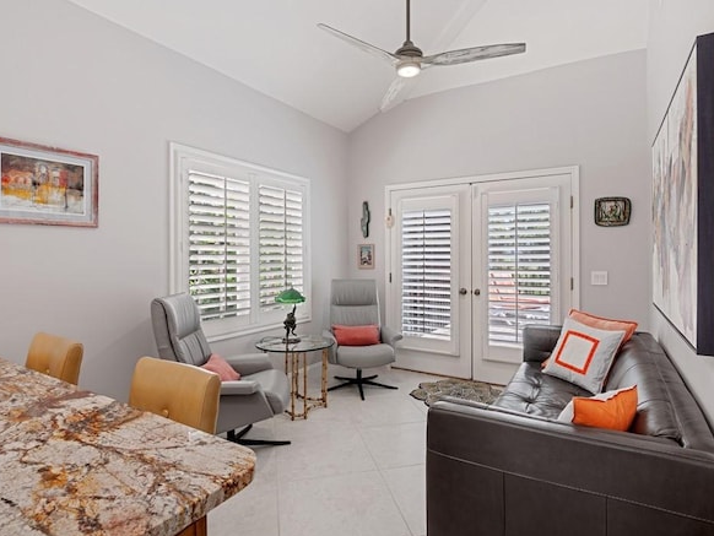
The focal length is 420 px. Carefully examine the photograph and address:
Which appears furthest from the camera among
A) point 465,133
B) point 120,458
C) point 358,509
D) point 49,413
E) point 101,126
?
point 465,133

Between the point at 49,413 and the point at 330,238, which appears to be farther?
the point at 330,238

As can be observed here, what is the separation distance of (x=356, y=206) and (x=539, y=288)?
7.89ft

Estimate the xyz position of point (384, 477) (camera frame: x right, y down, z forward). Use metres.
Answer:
(0.17, 1.29, 2.56)

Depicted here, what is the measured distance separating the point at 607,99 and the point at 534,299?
1999 mm

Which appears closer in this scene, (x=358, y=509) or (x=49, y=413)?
(x=49, y=413)

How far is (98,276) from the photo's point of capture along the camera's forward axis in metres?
2.80

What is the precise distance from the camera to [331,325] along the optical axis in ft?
14.9

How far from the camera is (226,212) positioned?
3.72 meters

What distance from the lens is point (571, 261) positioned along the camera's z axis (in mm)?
4025

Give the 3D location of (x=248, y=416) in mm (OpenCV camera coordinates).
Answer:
(-680, 931, 2619)

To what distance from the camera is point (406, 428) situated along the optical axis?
331 centimetres

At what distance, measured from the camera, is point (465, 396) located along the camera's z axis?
4083 millimetres

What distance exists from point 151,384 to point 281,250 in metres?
3.03

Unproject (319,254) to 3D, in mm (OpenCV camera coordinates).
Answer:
(-441, -160, 4923)

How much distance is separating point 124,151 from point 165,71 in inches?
29.1

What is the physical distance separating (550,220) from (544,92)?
1286 millimetres

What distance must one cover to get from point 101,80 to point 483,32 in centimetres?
325

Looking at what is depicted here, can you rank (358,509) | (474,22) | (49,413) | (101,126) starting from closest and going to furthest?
1. (49,413)
2. (358,509)
3. (101,126)
4. (474,22)

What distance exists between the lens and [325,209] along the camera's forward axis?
5.02 metres

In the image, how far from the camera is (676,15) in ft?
6.77

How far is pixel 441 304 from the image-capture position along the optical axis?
15.5 ft
